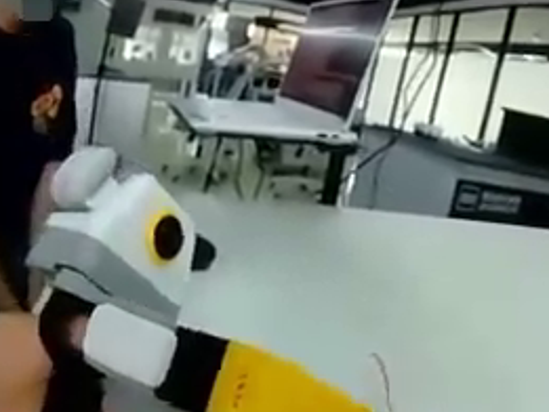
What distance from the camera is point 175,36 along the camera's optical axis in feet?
15.79

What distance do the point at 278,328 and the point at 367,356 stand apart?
0.263ft

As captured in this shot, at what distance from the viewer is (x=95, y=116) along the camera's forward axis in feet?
11.39

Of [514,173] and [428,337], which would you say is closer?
[428,337]

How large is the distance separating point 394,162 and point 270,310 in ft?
7.50

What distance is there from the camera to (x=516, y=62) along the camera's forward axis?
3.50 m

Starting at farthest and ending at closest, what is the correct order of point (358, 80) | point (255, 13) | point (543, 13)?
point (255, 13) > point (543, 13) > point (358, 80)

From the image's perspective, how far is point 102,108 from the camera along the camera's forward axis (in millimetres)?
3469

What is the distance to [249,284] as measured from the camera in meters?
0.45

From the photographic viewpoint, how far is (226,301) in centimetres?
41.1

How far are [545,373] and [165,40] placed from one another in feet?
16.89

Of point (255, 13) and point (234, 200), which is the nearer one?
point (234, 200)

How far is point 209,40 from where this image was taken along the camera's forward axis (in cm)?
490.0

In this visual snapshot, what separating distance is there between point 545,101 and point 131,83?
3518 millimetres

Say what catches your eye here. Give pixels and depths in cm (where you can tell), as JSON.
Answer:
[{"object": "monitor", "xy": [324, 55], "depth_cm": 79.1}, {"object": "desk", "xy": [247, 120]}]

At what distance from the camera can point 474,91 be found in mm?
3951

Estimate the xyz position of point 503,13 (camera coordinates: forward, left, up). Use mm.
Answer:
(3631, -2146, 1942)

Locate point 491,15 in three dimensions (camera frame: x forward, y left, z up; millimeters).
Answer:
(3782, -2081, 1967)
